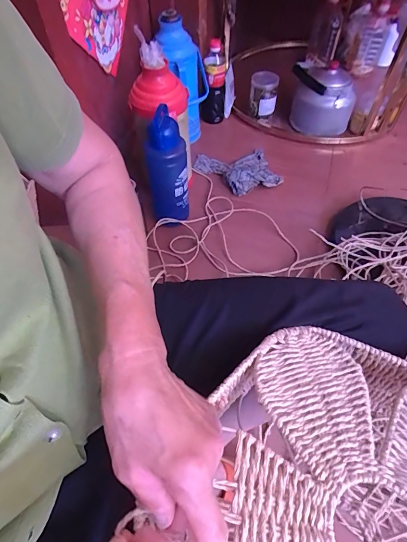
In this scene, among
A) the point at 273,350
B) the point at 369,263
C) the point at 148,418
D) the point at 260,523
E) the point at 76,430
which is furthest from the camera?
the point at 369,263

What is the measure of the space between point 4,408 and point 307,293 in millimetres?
309

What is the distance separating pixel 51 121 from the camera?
0.855ft

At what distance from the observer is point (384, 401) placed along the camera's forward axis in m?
0.42

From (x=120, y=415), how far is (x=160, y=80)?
795 mm

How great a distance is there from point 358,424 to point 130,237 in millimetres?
267

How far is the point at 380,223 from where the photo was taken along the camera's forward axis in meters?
0.95

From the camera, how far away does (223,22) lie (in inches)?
43.15

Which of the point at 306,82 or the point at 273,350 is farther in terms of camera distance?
the point at 306,82

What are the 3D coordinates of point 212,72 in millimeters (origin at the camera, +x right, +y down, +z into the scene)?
(30, -625, 1081)

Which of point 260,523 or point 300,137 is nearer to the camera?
point 260,523

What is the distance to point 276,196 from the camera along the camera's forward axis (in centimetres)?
104.3

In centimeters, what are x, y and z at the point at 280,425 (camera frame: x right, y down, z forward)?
(6.9, 13.9, 30.7)

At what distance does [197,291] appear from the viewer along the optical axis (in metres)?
0.43

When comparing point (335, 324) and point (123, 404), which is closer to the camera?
point (123, 404)

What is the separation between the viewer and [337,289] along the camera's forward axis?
39.6 cm

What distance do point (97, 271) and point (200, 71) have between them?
93.6 cm

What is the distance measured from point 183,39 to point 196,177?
366mm

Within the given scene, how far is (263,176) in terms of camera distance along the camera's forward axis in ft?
3.47

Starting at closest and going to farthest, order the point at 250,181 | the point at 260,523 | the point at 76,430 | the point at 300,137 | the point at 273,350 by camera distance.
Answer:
1. the point at 260,523
2. the point at 76,430
3. the point at 273,350
4. the point at 250,181
5. the point at 300,137

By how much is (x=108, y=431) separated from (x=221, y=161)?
99.7 centimetres

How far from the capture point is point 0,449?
0.817ft

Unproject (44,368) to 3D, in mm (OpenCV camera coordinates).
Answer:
(-131, 80, 283)
